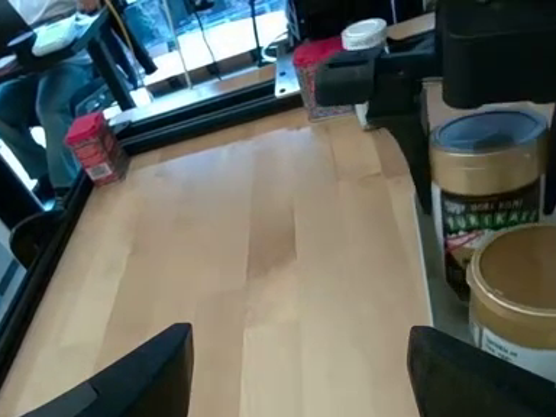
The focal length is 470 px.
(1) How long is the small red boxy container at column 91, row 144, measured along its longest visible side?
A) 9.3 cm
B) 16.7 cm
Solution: A
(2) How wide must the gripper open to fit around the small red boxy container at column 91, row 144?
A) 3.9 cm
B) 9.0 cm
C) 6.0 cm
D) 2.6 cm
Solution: C
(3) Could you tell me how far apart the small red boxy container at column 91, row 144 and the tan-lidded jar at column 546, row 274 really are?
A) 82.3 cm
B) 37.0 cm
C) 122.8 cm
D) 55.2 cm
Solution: D
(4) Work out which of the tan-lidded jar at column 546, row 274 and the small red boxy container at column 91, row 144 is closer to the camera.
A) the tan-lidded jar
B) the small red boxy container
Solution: A
